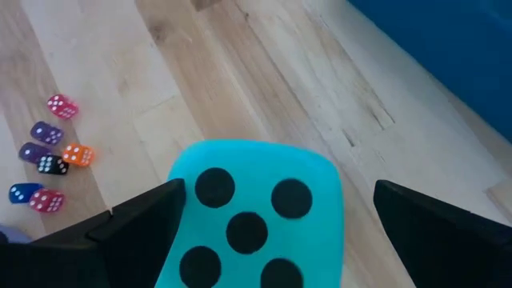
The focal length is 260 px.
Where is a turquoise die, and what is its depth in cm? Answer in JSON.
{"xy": [285, 236], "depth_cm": 10.5}
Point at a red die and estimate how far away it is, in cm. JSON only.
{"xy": [62, 107], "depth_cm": 19.6}
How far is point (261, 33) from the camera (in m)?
0.214
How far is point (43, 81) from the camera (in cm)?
21.4
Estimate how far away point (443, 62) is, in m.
0.180
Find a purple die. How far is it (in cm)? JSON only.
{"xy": [46, 133], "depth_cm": 19.1}
